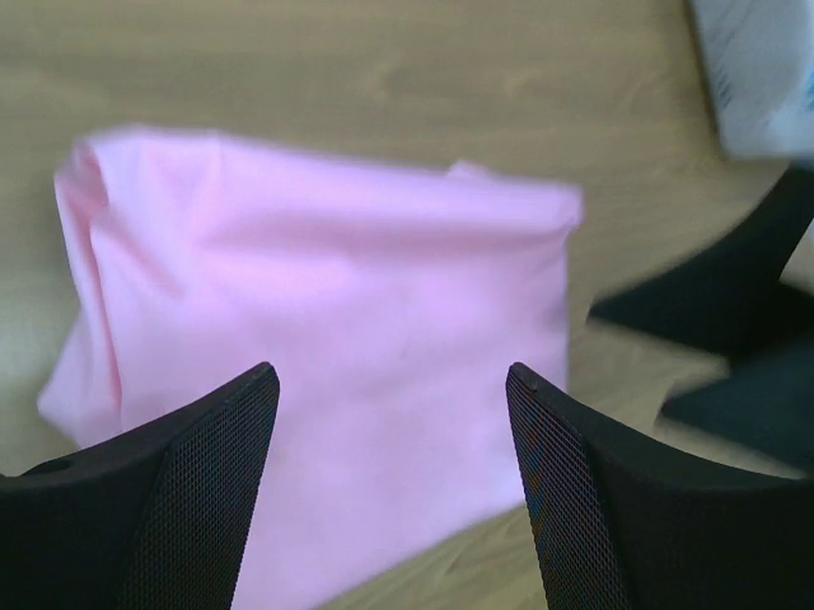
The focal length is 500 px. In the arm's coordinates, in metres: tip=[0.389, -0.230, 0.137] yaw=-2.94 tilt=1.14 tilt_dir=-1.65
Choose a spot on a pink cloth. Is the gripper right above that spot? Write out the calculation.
Pink cloth: pixel (391, 289)
Spot straight below the gripper: (284, 385)
Error right in the picture: about 0.051 m
Error up in the picture: about 0.051 m
Picture right, in the arm's axes = (cos(yaw), sin(yaw)) = (cos(-2.94), sin(-2.94)) = (-0.980, -0.200)
Picture up, in the arm's axes = (-sin(yaw), cos(yaw)) = (0.200, -0.980)
Move = error right * picture right + error up * picture up = 0.051 * (-0.980, -0.200) + 0.051 * (0.200, -0.980) = (-0.040, -0.060) m
Goal = tip + move = (0.389, -0.230) + (-0.040, -0.060) = (0.349, -0.290) m
Length of the move = sqrt((-0.040)^2 + (-0.060)^2) = 0.072 m
Lined up (within 0.02 m)? 0.072 >= 0.02, so no
